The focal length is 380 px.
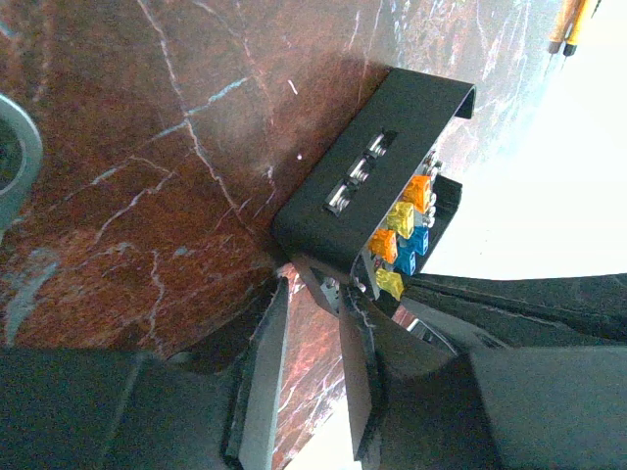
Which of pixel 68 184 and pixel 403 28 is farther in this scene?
pixel 403 28

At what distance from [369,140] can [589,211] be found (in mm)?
604

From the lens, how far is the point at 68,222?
73mm

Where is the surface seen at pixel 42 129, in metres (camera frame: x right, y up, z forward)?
(-0.045, 0.018, 0.063)

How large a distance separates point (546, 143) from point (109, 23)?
662 millimetres

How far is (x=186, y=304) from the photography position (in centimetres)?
11.0

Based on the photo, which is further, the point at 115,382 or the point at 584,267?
the point at 584,267

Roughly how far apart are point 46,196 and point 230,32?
0.05 m

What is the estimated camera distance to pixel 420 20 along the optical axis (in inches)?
6.06

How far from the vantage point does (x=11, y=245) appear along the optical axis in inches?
2.61

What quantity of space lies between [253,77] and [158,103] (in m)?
0.03

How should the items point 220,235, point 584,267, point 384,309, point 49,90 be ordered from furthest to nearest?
point 584,267 > point 384,309 > point 220,235 > point 49,90

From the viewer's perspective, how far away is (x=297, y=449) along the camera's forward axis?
0.881 feet

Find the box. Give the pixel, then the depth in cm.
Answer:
(372, 186), 12.4 cm

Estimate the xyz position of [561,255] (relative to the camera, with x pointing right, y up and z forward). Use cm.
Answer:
(40.5, -3.1, 62.4)

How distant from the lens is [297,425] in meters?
0.24

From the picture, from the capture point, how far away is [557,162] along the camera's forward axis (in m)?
0.59

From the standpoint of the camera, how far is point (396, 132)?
134mm
